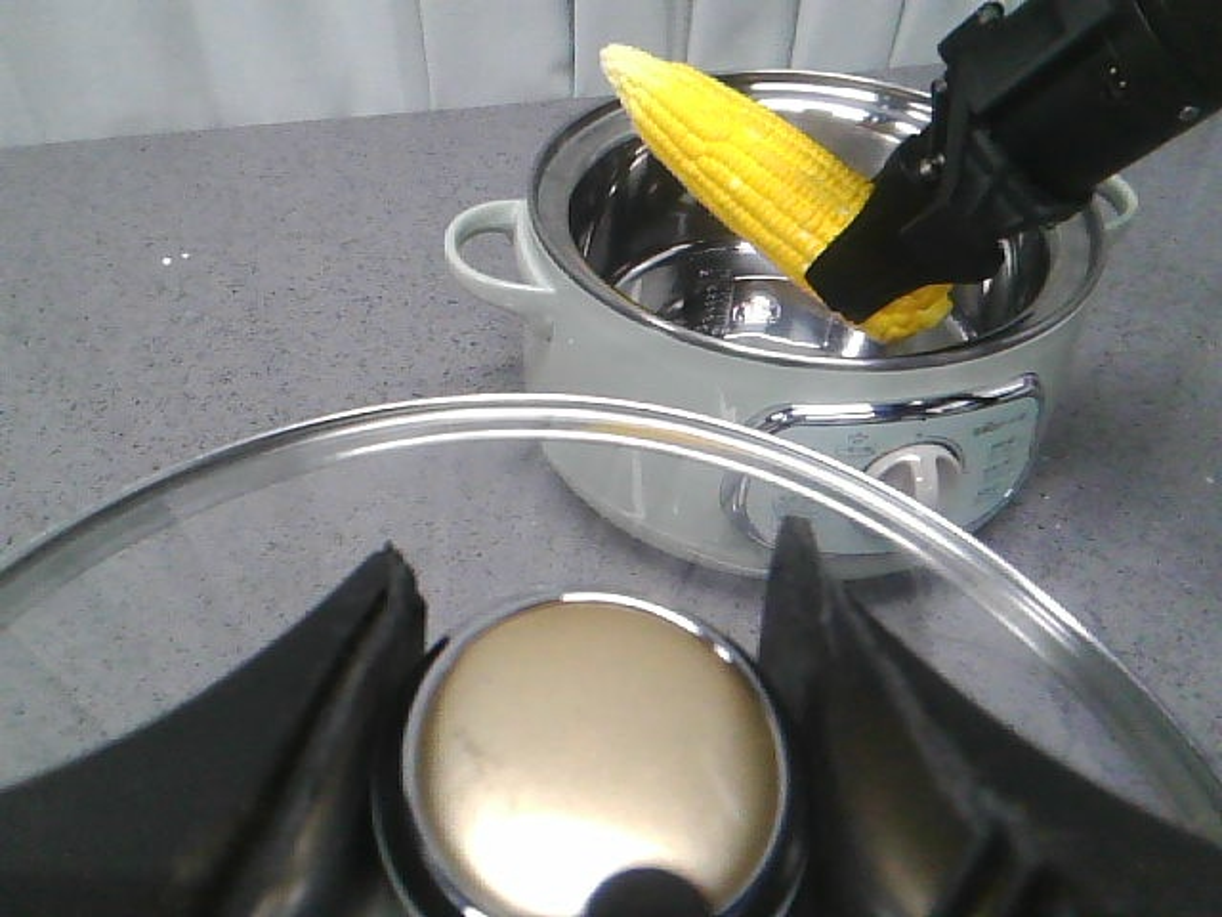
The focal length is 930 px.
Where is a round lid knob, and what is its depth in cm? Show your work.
Location: (596, 736)
Opposite edges: (407, 763), (779, 745)
Span in pixels = √((779 - 407)² + (763 - 745)²) = 372 px
True span ≈ 3.7 cm
Distance from the camera = focal length × true span / span in pixels = 930 × 3.7 / 372 = 9.2 cm
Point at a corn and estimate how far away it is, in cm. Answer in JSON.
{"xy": [778, 190], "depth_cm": 37.2}
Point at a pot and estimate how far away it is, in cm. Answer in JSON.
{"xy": [842, 392], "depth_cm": 31.8}
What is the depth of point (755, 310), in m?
0.501
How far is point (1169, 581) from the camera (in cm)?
41.3
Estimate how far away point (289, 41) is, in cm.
68.6
